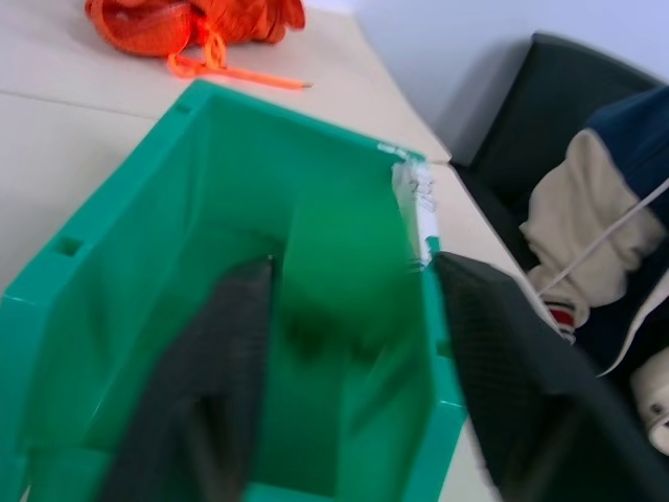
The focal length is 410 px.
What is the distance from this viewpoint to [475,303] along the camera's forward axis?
7.6 cm

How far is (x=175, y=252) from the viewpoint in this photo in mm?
204

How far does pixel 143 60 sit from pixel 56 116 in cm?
12.4

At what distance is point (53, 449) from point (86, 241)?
0.06 m

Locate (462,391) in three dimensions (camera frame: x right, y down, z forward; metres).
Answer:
(0.026, 0.027, 0.079)

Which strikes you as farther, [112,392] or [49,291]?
[112,392]

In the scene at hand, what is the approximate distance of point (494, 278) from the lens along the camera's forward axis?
0.08 metres

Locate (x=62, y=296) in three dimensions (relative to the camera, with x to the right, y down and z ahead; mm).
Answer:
(-68, 12, 105)

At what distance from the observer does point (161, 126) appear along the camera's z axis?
17.0 centimetres

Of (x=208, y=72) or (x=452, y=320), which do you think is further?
(x=208, y=72)

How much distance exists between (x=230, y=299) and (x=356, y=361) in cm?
13.1

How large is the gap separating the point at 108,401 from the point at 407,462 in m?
0.11

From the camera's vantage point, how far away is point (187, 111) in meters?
0.18

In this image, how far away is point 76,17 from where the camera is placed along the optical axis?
0.39 m

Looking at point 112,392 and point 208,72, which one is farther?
point 208,72

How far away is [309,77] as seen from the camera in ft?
1.52

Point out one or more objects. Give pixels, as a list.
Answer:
- green block (346,268)

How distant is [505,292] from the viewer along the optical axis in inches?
2.89
